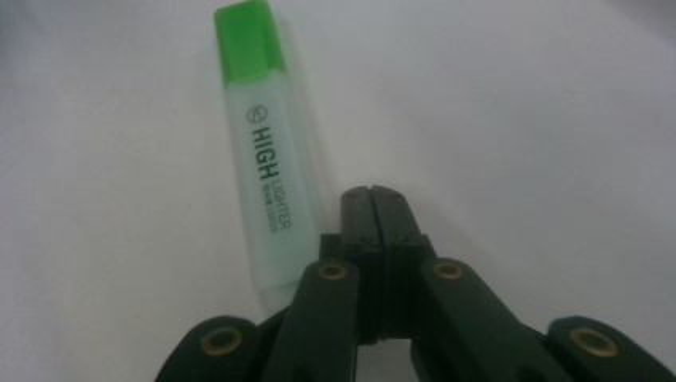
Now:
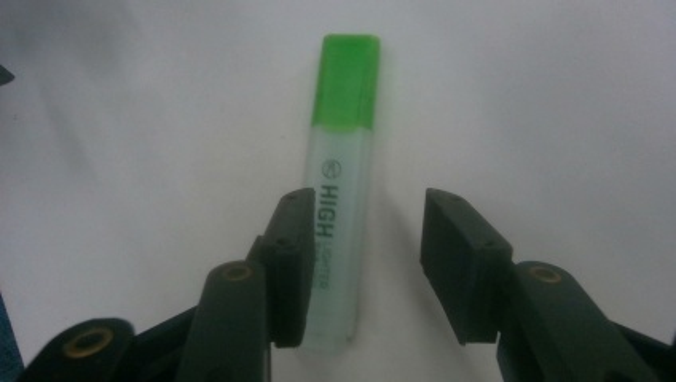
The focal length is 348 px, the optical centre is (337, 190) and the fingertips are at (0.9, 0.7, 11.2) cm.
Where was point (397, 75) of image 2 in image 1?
[297, 44]
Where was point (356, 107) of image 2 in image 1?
[264, 56]
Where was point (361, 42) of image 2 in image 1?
[251, 4]
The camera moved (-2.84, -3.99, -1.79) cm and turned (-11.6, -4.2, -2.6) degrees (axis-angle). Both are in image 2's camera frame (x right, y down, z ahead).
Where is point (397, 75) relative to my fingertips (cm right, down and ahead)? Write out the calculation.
In image 1: (297, 44)
Lens distortion: small
With the camera's turn undone = (297, 44) rotated by (11.6, 4.2, 2.6) degrees = (329, -48)
Shift in y = -48 - 75 = -123 px
Pixels from centre = -48 - 190 = -238 px
Depth = (focal length × move down - pixels from centre × move ahead) / shift = (348 × (-3.99) - (-238) × (-1.79)) / (-123) = (-1388.52 - 426.02) / (-123) = -1814.54 / (-123) = 14.8 cm
Right of the camera = (x - centre x) × depth / focal length = (397 - 337) × 14.8 / 348 = 2.6 cm
Down from the camera = (y - centre y) × depth / focal length = (75 - 190) × 14.8 / 348 = -4.9 cm
Offset = (right, down, depth) - fingertips = (2.6, -4.9, 14.8) - (0.9, 0.7, 11.2) = (1.7, -5.6, 3.6) cm
Would the fingertips close on that exact spot? no
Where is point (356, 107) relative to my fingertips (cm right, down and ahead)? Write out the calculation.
In image 1: (264, 56)
Lens distortion: small
With the camera's turn undone = (264, 56) rotated by (11.6, 4.2, 2.6) degrees = (292, -34)
Shift in y = -34 - 107 = -141 px
Pixels from centre = -34 - 190 = -224 px
Depth = (focal length × move down - pixels from centre × move ahead) / shift = (348 × (-3.99) - (-224) × (-1.79)) / (-141) = (-1388.52 - 400.96) / (-141) = -1789.48 / (-141) = 12.7 cm
Right of the camera = (x - centre x) × depth / focal length = (356 - 337) × 12.7 / 348 = 0.7 cm
Down from the camera = (y - centre y) × depth / focal length = (107 - 190) × 12.7 / 348 = -3.0 cm
Offset = (right, down, depth) - fingertips = (0.7, -3.0, 12.7) - (0.9, 0.7, 11.2) = (-0.2, -3.7, 1.5) cm
Would the fingertips close on that exact spot? no
